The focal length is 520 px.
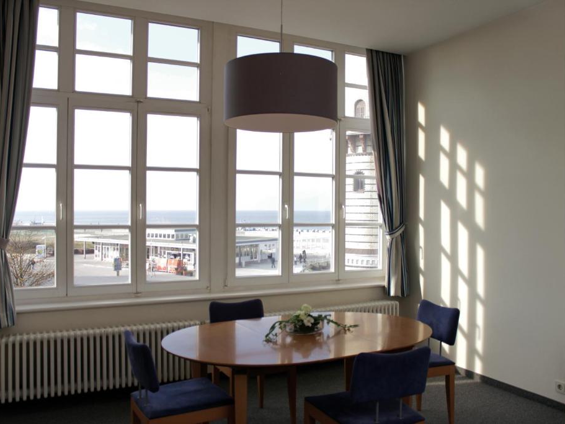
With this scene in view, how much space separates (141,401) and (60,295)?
73.0 inches

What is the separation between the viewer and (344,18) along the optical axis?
4791mm

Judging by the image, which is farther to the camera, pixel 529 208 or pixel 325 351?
pixel 529 208

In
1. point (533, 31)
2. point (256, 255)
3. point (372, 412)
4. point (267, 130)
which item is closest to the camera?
point (372, 412)

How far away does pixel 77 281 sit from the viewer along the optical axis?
181 inches

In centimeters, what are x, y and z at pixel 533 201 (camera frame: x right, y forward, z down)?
(216, 451, -9)

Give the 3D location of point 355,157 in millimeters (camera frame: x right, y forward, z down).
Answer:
(815, 5863, -606)

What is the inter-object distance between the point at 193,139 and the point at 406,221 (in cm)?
257

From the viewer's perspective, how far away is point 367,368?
8.98 feet

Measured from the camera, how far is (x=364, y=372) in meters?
2.74

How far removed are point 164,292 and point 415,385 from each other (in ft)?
8.93

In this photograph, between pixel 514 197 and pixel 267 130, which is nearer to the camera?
pixel 267 130

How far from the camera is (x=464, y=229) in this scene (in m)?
5.16

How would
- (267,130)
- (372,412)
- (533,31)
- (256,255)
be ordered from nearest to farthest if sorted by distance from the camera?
1. (372,412)
2. (267,130)
3. (533,31)
4. (256,255)

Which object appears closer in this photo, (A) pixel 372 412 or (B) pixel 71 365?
(A) pixel 372 412

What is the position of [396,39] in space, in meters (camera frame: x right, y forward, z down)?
(1.17, 5.34, -1.77)

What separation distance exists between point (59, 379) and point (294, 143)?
3122 mm

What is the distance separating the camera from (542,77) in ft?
14.5

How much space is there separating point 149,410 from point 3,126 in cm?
259

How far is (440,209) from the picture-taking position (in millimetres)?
5452

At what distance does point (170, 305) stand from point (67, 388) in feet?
3.54

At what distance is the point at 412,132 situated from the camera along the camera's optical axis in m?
5.84

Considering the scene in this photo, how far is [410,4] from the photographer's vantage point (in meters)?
4.45
